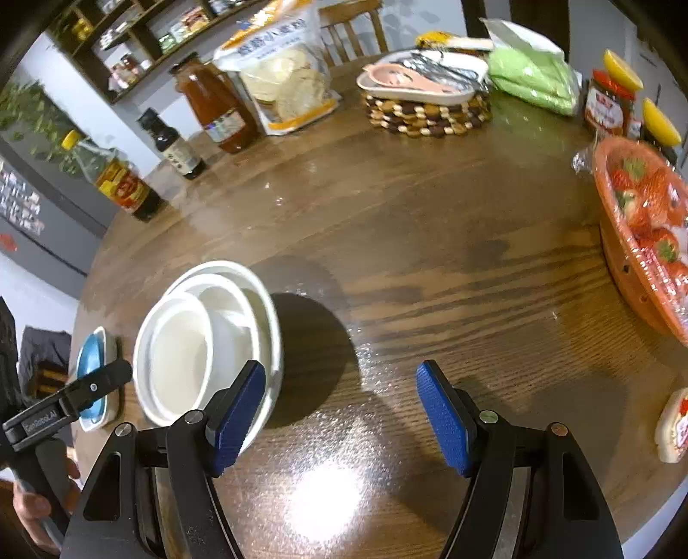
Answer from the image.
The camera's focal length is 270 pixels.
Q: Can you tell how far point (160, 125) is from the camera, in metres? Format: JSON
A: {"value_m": 0.275}
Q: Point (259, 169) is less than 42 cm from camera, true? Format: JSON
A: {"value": true}
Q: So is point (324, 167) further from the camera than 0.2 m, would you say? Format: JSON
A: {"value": true}
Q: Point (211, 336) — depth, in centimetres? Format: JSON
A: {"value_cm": 12.8}
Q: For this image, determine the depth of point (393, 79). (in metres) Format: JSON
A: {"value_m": 0.230}
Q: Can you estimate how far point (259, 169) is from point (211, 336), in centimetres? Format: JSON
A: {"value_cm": 26.1}
